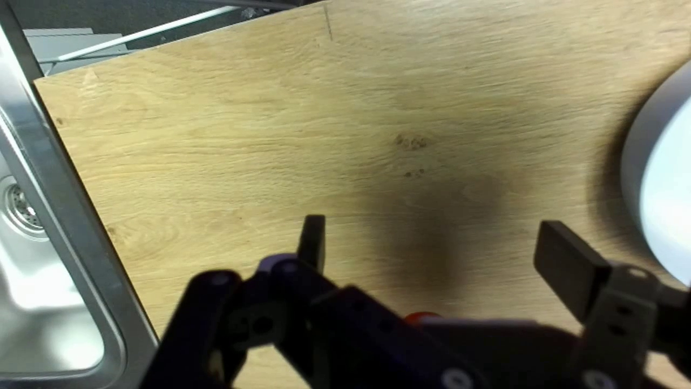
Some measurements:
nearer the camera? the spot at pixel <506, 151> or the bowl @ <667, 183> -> The bowl @ <667, 183>
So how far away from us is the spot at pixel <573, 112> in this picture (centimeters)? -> Approx. 29.2 cm
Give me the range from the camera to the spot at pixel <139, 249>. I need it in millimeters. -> Approx. 431 mm
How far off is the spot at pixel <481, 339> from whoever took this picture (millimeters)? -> Approx. 91 mm
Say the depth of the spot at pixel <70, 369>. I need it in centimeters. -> Approx. 56.1 cm
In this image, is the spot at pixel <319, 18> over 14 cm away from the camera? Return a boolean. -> True
